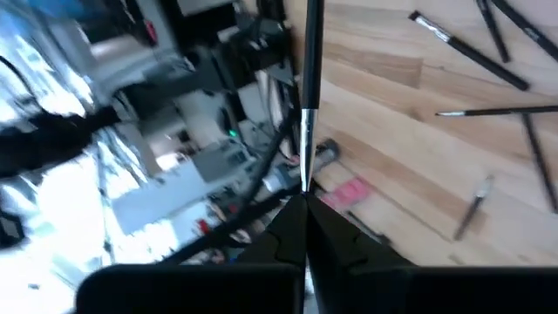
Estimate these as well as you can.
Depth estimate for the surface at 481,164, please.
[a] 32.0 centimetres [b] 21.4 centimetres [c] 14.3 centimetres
a
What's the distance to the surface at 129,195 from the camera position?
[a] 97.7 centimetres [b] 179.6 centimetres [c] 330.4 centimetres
c
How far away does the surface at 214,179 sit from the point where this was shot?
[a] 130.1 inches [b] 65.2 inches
a
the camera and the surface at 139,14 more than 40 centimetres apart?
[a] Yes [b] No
a
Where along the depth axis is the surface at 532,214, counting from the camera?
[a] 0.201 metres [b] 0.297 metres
b
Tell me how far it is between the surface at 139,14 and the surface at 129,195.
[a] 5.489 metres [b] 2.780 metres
b
